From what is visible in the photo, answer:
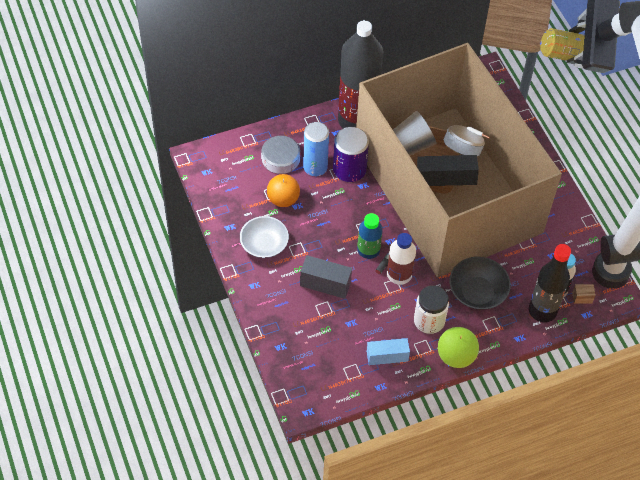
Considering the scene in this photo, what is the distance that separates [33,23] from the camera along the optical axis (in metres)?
4.226

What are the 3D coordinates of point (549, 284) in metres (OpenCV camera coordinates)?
(0.450, 0.087, 2.541)

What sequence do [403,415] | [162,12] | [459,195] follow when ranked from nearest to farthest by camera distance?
[162,12], [459,195], [403,415]

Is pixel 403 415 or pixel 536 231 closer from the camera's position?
pixel 536 231

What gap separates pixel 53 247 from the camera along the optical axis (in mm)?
3767

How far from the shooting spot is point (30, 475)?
338.9cm

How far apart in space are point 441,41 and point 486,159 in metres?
0.365

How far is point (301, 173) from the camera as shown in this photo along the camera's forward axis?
2847 mm

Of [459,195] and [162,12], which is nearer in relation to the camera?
[162,12]

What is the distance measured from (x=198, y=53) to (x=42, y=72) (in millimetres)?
1478

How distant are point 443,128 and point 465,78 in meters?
0.135

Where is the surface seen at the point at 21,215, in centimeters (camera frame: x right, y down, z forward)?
(-88.1, -7.2, 382.4)

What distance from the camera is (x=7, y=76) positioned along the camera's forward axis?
410.5cm

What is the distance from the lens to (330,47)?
2.936 meters

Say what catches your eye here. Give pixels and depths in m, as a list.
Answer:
- can (316, 149): 2.755 m
- block (449, 170): 2.721 m

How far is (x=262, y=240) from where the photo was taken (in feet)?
9.011

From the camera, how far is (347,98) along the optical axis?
2.815 metres

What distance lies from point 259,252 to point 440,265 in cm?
38.1
